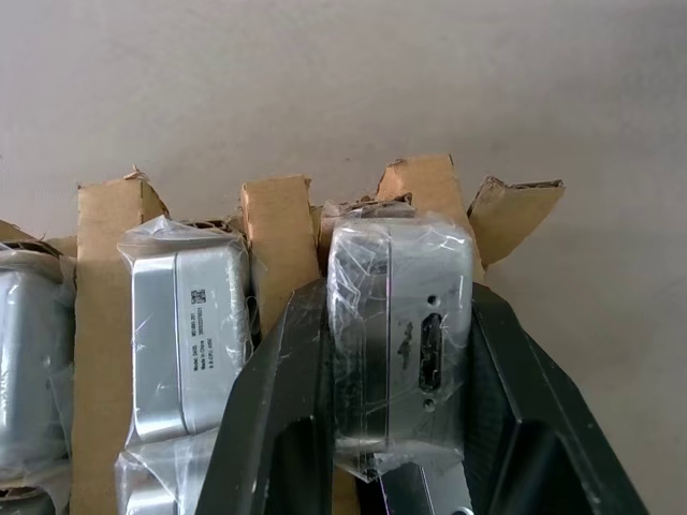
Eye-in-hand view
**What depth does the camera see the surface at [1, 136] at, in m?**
0.152 metres

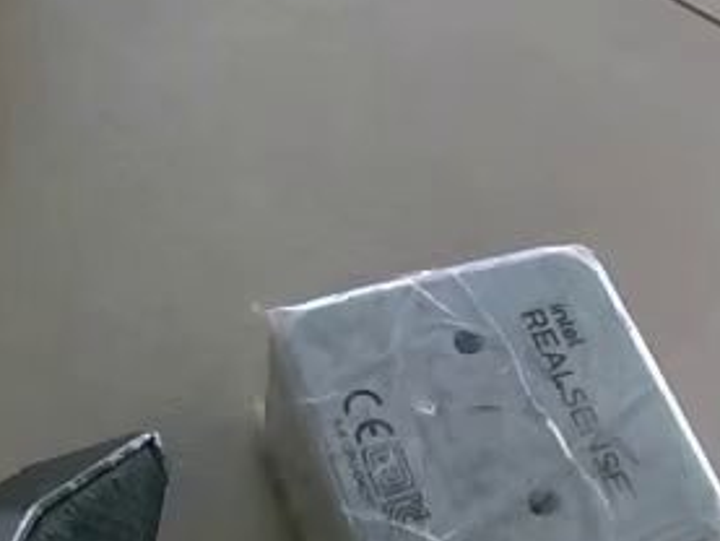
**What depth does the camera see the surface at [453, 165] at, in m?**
0.165 metres

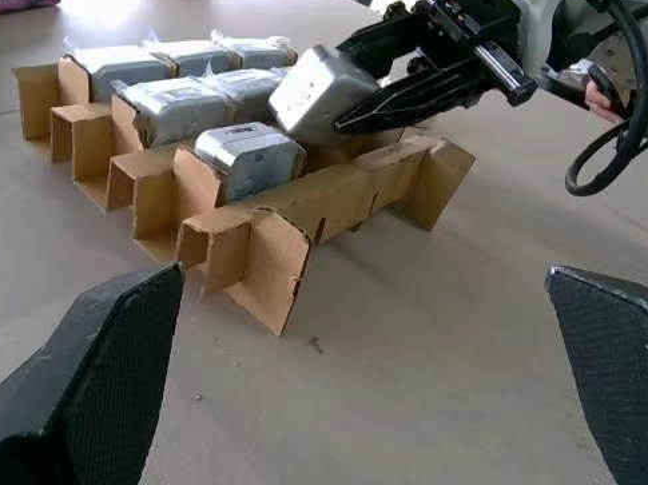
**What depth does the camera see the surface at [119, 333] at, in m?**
0.072 metres

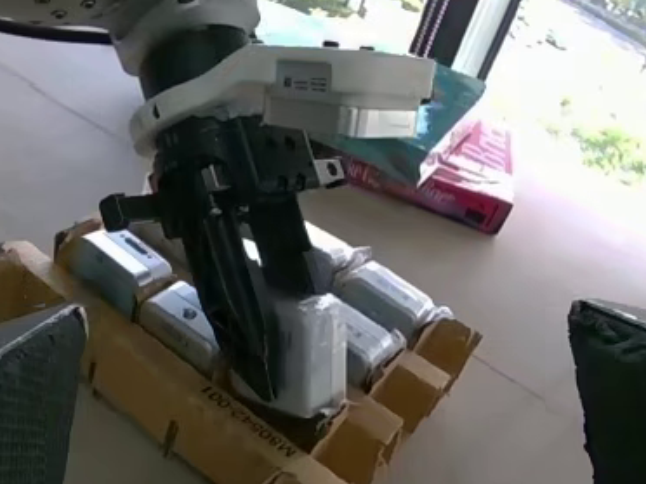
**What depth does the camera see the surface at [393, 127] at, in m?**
0.223 metres

